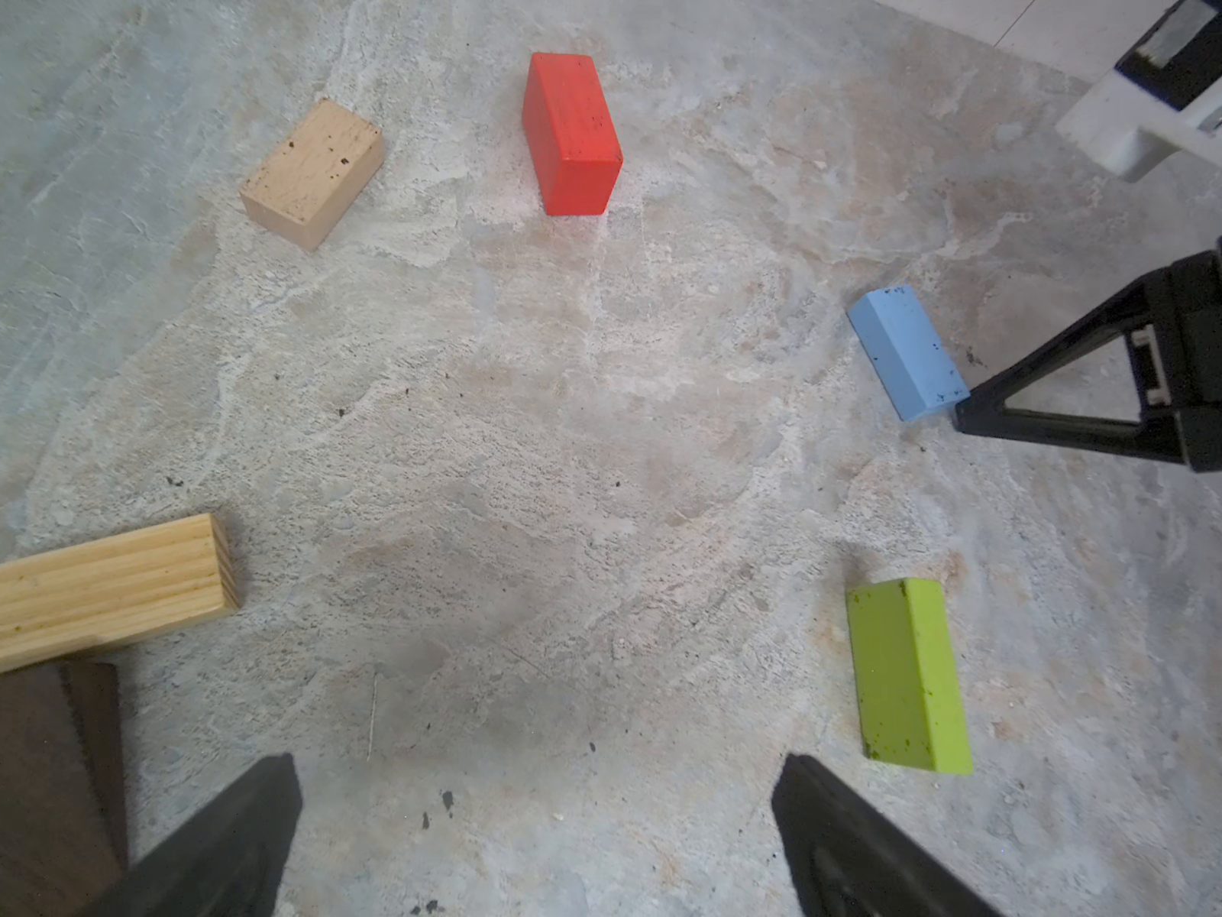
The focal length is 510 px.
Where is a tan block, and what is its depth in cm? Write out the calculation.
Position in the image: (311, 170)
Opposite edges: (269, 229), (361, 117)
Size in the image = √((361 − 269)² + (229 − 117)²) = 145 px
Actual size ≈ 6.2 cm
Depth = focal length × actual size ÷ size in the image = 510 × 6.2 ÷ 145 = 21.8 cm
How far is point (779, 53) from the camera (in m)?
0.322
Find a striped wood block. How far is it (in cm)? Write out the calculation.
Position in the image: (98, 590)
Opposite edges: (88, 542), (114, 645)
Size in the image = √((114 − 88)² + (645 − 542)²) = 106 px
Actual size ≈ 3.0 cm
Depth = focal length × actual size ÷ size in the image = 510 × 3.0 ÷ 106 = 14.4 cm
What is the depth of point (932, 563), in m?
0.228
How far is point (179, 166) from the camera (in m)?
0.214
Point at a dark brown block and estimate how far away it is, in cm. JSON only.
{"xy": [17, 792], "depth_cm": 13.1}
